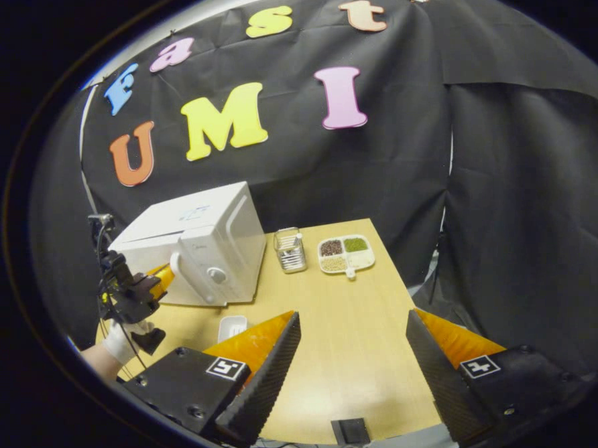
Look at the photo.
<question>What is the Euclidean distance between the spot seen at (230, 327) and the spot at pixel (364, 321)? Reply in plain English.</question>
<answer>I'd say 30.6 cm.</answer>
<question>Depth-wise, which is further back, the light wooden table seen at (342, 347) or the spot at pixel (177, 211)? Reply in plain English.</question>
<answer>The spot at pixel (177, 211) is the farther one.</answer>
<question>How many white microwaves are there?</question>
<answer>One microwave.</answer>
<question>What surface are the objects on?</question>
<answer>They are on a light wooden table in front of black curtains.</answer>
<question>Range to the spot at pixel (223, 194)? Reply in plain English.</question>
<answer>58.2 cm from the camera.</answer>
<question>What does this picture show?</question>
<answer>A fisheye view past a gripper's black and orange jaws shows a wooden table with a white microwave, a small metal wire basket and a divided tray of small items, with colorful letters on a black curtain behind and another gripper held by a gloved hand at the left.</answer>
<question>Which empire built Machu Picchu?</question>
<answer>The Inca Empire</answer>
<question>quick check: the spot at pixel (440, 245) or the spot seen at (230, 327) closer to cam? Reply in plain English.</question>
<answer>Closer: the spot seen at (230, 327)</answer>
